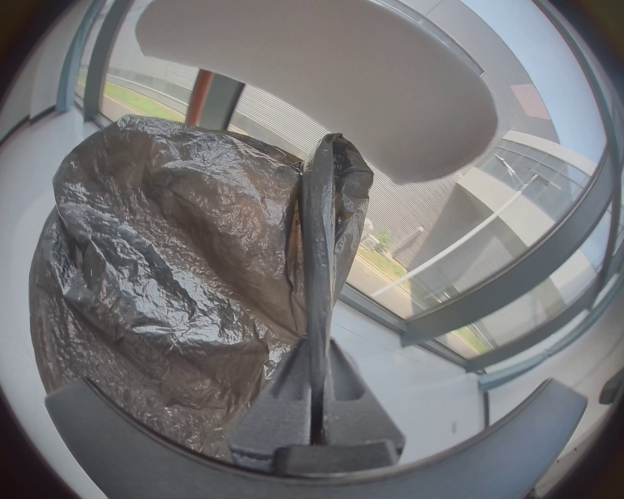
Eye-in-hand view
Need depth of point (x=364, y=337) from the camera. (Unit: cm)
80.5 cm.

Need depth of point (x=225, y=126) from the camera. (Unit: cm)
50.1 cm.

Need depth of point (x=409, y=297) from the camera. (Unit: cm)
84.9 cm.

